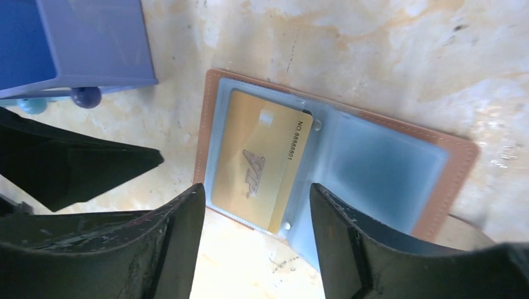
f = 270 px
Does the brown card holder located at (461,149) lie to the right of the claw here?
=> yes
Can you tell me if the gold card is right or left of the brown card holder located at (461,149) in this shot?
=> left
